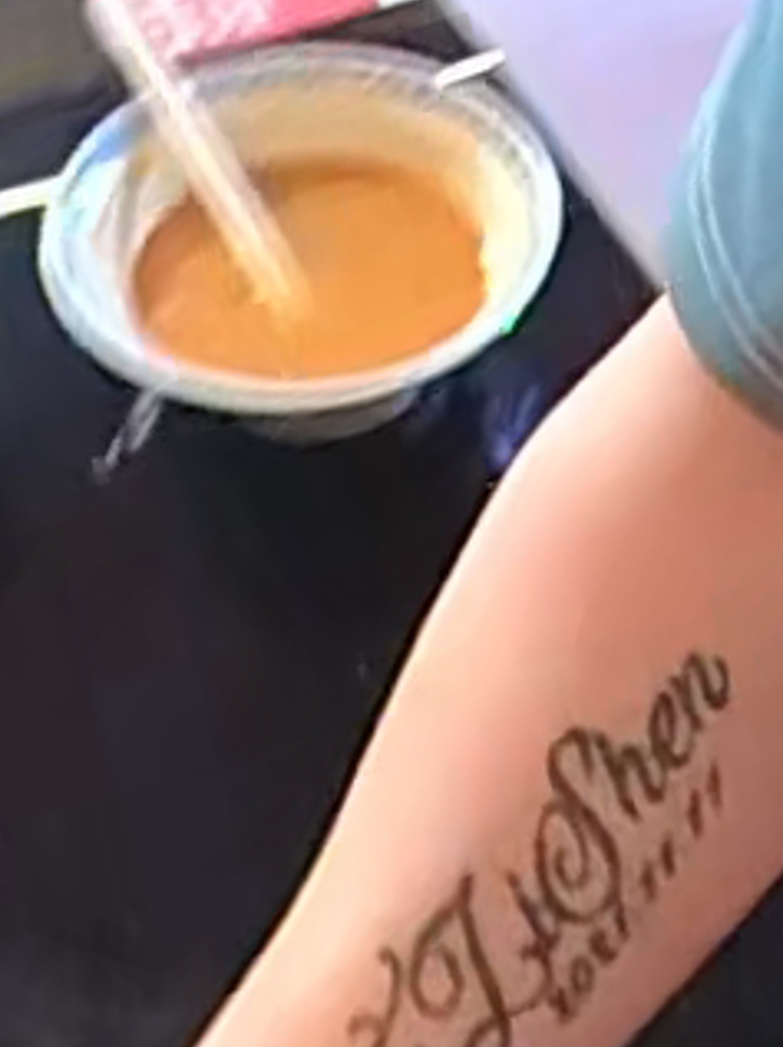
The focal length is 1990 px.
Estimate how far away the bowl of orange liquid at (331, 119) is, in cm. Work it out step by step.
Edges: (39, 230), (563, 230)
Actual size ≈ 20.0 cm
Size in the image = 563 - 39 = 524 px
Depth = focal length * actual size / size in the image = 1990 * 20.0 / 524 = 76.0 cm
